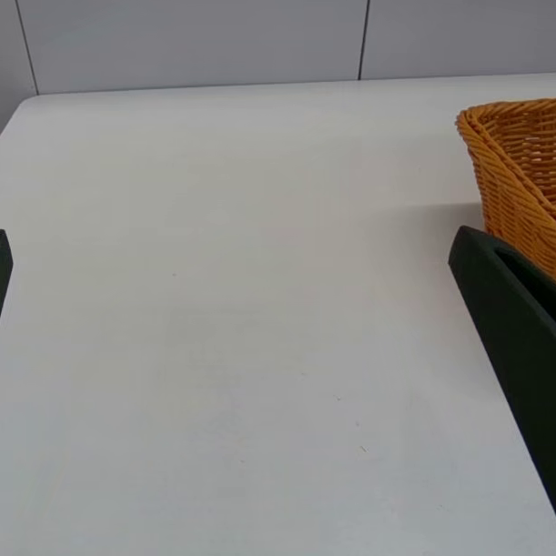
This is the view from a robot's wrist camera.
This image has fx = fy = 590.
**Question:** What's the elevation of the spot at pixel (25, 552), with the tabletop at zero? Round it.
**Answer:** 0.00 m.

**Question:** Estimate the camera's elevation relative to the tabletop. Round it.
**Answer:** 0.30 m.

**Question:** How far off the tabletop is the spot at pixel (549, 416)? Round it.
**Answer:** 0.22 m.

